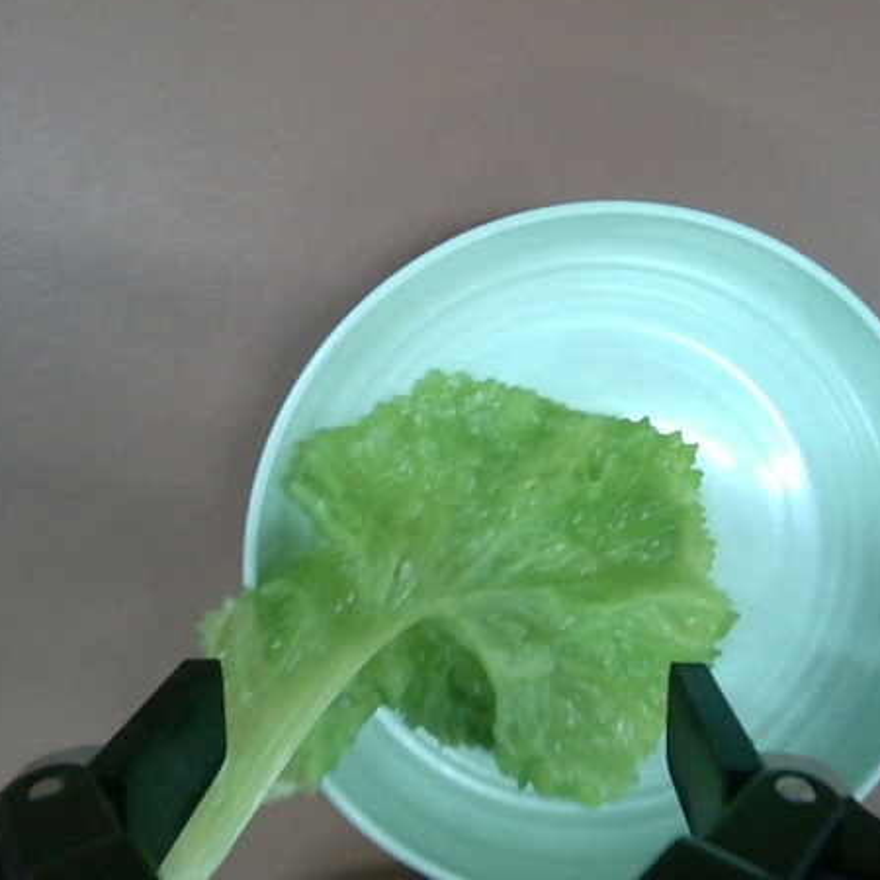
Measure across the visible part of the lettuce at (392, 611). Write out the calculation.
Physical size: about 14.2 cm
Endpoints: (205, 646), (713, 551)
Size in pixels = sqrt((713 - 205)^2 + (646 - 551)^2) = 517 px
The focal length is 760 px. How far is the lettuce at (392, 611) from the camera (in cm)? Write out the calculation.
Depth = focal length * physical size / size in pixels = 760 * 14.2 / 517 = 20.9 cm
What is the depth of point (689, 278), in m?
0.214
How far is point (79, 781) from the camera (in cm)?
10.9
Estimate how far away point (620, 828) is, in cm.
22.5
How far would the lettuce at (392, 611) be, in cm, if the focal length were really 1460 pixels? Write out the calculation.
Depth = focal length * physical size / size in pixels = 1460 * 14.2 / 517 = 40.1 cm
